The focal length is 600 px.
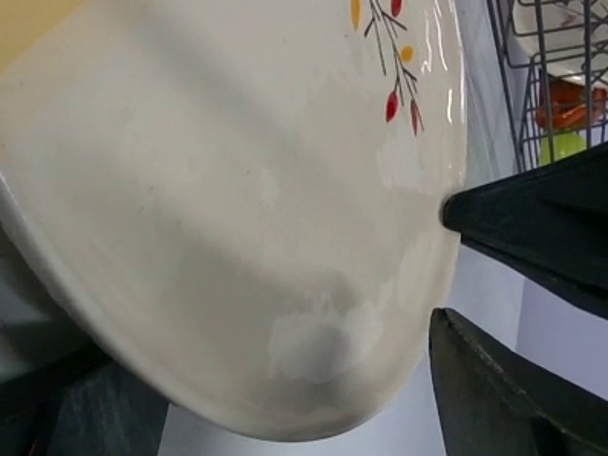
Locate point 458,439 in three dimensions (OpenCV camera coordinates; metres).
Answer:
(0.030, 0.041, 0.115)

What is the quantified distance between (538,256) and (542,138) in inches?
15.93

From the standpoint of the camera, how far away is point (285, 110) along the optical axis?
0.573ft

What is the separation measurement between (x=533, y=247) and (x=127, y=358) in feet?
0.538

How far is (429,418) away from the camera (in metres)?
0.386

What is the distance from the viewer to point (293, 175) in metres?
0.176

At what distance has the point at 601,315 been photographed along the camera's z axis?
0.780ft

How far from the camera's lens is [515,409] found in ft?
0.270

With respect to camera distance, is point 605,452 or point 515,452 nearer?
point 605,452

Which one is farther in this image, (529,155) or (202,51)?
(529,155)

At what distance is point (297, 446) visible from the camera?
0.223 metres

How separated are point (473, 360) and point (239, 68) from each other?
96 millimetres

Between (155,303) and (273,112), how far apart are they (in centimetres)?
6.9

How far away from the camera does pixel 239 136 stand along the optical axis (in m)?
0.156

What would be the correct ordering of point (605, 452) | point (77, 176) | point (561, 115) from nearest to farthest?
point (605, 452), point (77, 176), point (561, 115)

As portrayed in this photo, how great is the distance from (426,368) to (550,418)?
30.3 cm

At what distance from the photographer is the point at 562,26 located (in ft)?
1.553

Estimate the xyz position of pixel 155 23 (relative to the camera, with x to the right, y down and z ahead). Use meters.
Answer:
(-0.032, -0.044, 0.130)

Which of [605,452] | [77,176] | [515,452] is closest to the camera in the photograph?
[605,452]

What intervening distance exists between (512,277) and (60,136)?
618 mm

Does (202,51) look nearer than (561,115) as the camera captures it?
Yes

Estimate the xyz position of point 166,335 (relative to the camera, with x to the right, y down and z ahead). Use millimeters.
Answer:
(-29, 23, 127)

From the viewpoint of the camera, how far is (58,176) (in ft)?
0.343
